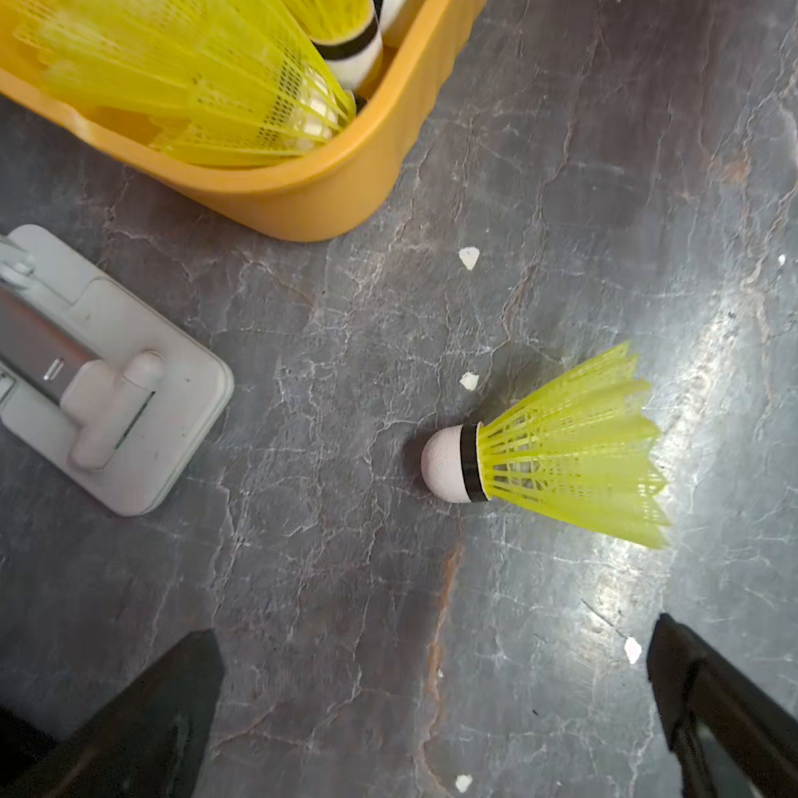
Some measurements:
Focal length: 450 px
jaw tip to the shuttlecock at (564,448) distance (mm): 70
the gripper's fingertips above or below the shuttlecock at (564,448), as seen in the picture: below
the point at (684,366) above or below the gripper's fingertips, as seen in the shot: above
